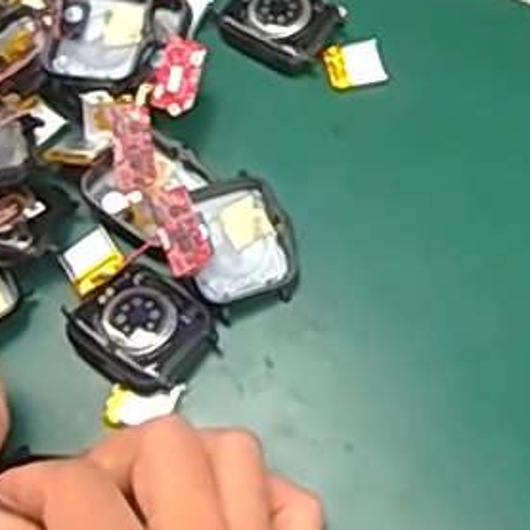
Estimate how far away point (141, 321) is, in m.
0.354
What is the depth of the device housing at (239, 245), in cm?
37.6
